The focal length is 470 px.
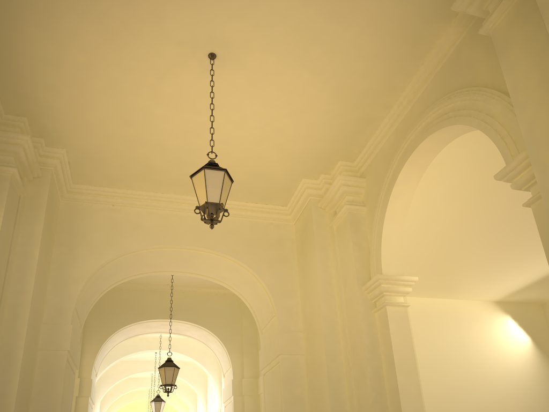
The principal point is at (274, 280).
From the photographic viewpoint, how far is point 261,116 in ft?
23.4

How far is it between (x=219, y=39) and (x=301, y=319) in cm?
499

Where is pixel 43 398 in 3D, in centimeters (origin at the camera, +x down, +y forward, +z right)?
(180, 722, -356)

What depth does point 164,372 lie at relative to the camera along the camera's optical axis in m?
10.6

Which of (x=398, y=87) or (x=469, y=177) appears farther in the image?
(x=469, y=177)

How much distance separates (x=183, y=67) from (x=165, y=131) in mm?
1329

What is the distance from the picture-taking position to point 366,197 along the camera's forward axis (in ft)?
26.3

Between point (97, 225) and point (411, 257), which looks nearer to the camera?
point (97, 225)

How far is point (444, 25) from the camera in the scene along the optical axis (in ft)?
19.1

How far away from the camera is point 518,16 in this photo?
4461mm

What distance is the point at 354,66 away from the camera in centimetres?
635

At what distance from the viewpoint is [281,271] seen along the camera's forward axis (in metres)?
9.21

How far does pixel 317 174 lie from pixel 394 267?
8.05ft

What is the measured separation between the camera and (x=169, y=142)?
758 centimetres

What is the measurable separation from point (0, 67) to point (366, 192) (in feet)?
18.4

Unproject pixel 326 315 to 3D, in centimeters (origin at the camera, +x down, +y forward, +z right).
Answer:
(59, 797, 89)

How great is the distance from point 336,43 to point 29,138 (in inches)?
176

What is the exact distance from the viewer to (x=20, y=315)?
21.8 ft

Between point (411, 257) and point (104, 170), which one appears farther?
point (411, 257)

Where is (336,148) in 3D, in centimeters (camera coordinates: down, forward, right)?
(-224, 795, 105)

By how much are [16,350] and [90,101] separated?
364 cm

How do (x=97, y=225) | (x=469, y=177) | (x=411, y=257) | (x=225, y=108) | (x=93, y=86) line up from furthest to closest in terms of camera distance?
(x=411, y=257), (x=469, y=177), (x=97, y=225), (x=225, y=108), (x=93, y=86)

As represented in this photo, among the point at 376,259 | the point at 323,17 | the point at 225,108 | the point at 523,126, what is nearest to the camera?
the point at 523,126
